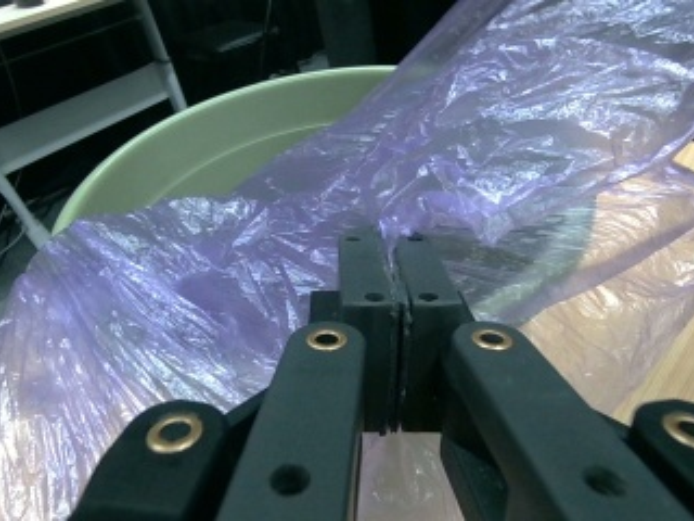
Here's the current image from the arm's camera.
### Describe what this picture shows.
A black two-fingered gripper is in front of a thin, crinkled purple plastic sheet or bag that is draped over a round pale green container.

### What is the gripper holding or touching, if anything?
Thin, see-through purple plastic

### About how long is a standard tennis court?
A standard tennis court is about 23.8 metres (78 feet) long.

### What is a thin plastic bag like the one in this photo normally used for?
It is normally used for lining a bin or for holding rubbish or other items.

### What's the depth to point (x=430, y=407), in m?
0.09

